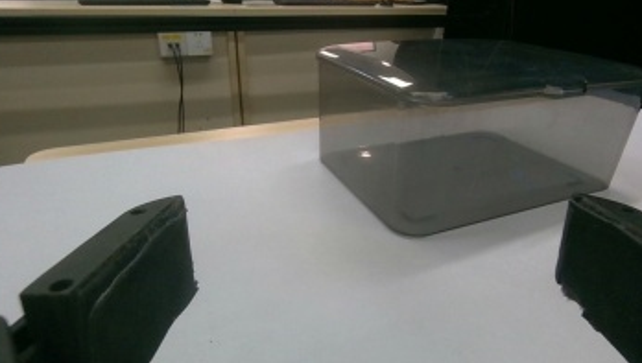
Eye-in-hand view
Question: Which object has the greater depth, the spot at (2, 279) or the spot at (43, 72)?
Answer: the spot at (43, 72)

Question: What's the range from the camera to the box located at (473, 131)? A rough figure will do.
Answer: 0.25 m

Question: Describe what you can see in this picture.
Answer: Two dark gripper fingers are spread apart over a white table with a see-through, smoky grey lidded container on it, and there is a wall with a socket and plugged-in cables behind.

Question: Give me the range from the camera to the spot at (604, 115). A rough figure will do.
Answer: 0.29 m

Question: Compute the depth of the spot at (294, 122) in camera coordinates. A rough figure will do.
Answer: 0.55 m

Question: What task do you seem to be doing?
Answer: I seem to be approaching a clear grey plastic box on the table with my gripper open, perhaps to grasp or open it.

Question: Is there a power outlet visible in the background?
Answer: Yes, there is.

